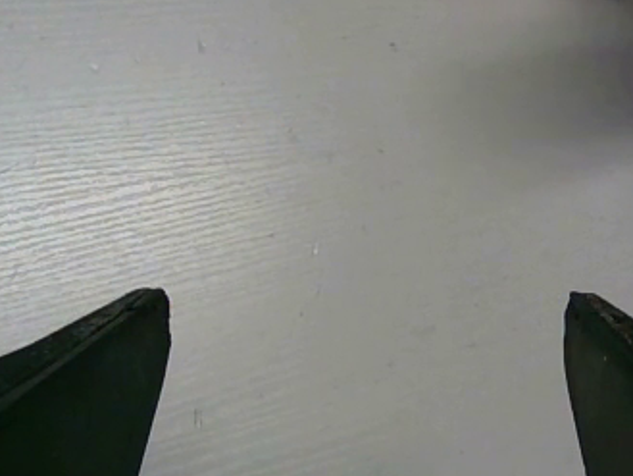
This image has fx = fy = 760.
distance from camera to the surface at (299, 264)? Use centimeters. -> It's 32.0 cm away.
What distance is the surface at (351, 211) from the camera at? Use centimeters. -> About 33.2 cm.
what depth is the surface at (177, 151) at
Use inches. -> Roughly 12.3 in.
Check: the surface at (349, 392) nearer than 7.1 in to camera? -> nope
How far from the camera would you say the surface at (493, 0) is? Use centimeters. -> Around 37.9 cm.
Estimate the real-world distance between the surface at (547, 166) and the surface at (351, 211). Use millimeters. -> Estimated: 110 mm.
